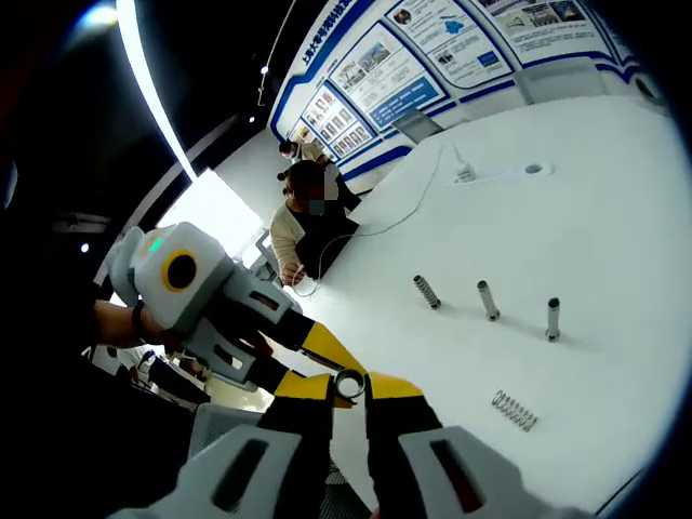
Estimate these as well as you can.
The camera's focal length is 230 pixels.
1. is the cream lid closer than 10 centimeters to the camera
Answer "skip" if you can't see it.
skip
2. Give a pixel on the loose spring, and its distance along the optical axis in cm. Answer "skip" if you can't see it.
x=514, y=409, 13.4 centimeters
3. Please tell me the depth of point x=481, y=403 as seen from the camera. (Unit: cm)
About 16.2 centimeters from the camera.
